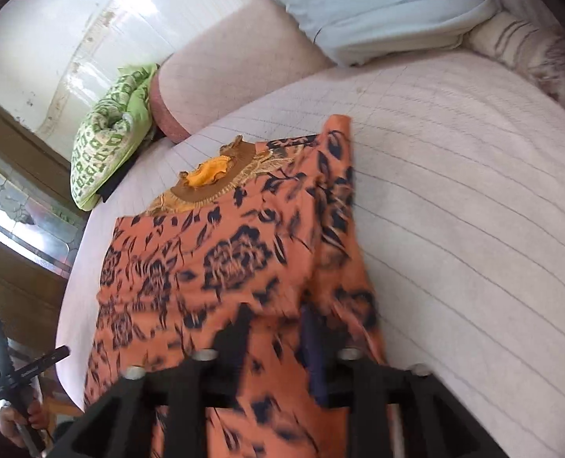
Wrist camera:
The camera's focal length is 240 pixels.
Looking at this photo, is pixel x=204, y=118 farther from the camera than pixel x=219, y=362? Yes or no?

Yes

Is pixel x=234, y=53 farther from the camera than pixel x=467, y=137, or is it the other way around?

pixel x=234, y=53

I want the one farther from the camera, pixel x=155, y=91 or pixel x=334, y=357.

pixel x=155, y=91

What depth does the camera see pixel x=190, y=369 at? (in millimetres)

64

